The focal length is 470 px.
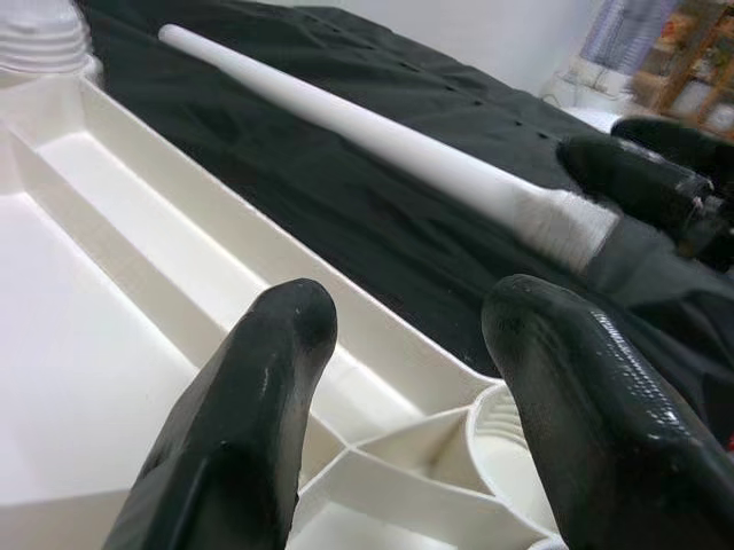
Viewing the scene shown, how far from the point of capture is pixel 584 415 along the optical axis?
0.062 m

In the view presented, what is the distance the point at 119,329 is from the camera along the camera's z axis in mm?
204

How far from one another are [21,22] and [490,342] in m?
0.307

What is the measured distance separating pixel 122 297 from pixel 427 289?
6.28 inches

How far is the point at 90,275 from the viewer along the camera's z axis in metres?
0.221

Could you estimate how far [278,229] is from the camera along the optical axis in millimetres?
230

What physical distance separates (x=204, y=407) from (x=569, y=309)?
58mm

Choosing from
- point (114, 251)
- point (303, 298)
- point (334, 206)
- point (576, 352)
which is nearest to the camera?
point (576, 352)

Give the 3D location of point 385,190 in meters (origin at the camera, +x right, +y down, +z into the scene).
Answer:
(0.010, -0.059, 0.328)

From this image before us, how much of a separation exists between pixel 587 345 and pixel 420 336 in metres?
0.130

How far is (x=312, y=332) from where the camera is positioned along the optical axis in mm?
86

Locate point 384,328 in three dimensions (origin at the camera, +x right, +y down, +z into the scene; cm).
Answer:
(0.6, 2.4, 20.6)

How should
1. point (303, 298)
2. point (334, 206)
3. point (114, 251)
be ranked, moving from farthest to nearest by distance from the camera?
1. point (334, 206)
2. point (114, 251)
3. point (303, 298)

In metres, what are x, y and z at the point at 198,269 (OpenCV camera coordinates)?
(-0.089, -0.002, 0.238)

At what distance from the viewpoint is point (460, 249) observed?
0.297 meters

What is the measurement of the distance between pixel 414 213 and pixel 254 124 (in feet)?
0.487

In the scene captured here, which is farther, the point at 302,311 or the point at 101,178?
the point at 101,178

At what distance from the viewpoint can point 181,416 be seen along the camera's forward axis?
0.062 m

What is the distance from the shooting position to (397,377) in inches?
8.35

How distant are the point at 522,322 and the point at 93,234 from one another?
0.217m

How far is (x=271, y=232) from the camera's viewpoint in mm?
232

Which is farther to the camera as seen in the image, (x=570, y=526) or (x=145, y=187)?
(x=145, y=187)

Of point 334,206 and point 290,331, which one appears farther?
point 334,206
